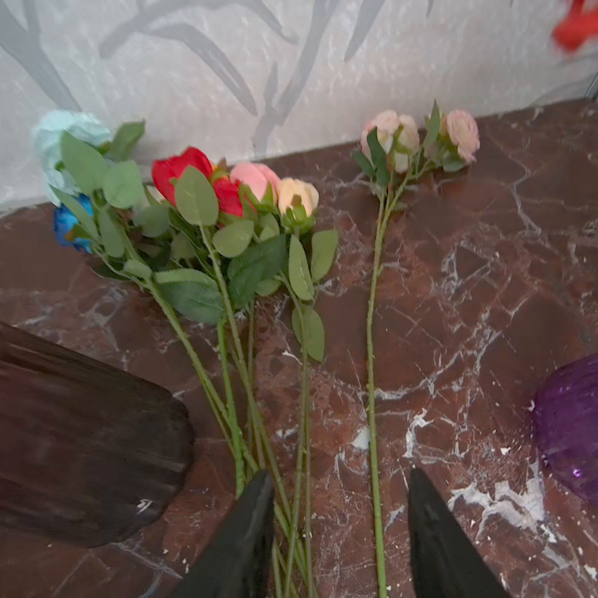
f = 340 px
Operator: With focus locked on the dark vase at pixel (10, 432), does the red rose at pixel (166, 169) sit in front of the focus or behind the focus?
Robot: Behind the focus.
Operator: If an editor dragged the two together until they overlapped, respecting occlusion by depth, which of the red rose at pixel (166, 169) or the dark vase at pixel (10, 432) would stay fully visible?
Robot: The dark vase.
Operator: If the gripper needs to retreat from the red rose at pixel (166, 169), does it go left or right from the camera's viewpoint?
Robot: Right.
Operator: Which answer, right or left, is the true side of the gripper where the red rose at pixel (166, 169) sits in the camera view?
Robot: Left.
